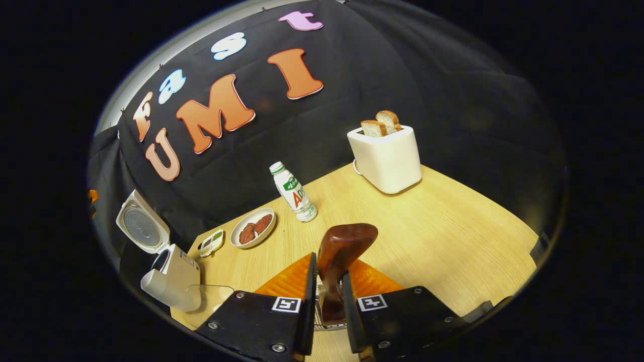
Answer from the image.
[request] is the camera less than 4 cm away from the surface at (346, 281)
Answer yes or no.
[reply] no
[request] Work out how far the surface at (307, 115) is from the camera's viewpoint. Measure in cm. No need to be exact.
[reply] 63 cm
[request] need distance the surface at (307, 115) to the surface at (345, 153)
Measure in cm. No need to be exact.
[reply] 26 cm
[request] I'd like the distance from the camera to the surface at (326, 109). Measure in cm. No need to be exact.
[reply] 62 cm
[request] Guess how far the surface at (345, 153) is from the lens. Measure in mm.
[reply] 734 mm
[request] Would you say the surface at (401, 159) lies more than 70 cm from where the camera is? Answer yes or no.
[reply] no
